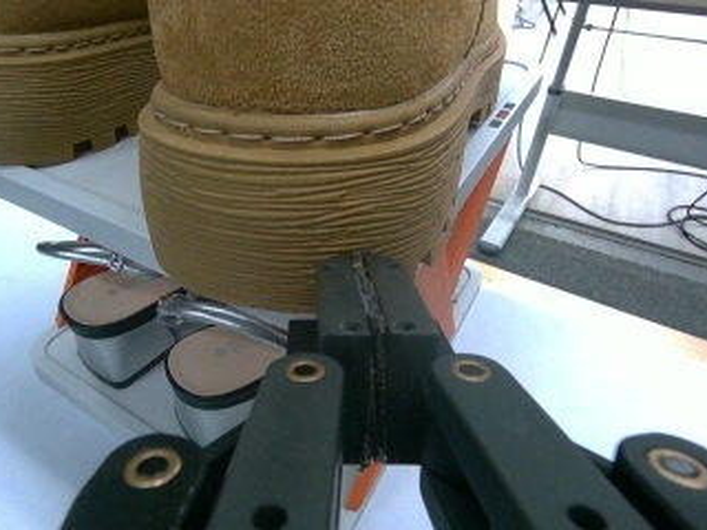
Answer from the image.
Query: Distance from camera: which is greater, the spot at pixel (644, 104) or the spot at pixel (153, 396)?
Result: The spot at pixel (644, 104).
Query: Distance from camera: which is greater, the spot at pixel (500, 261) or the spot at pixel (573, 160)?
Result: The spot at pixel (573, 160).
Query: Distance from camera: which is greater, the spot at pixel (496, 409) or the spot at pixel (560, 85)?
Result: The spot at pixel (560, 85).
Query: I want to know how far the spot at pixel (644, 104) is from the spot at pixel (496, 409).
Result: 1.6 m.
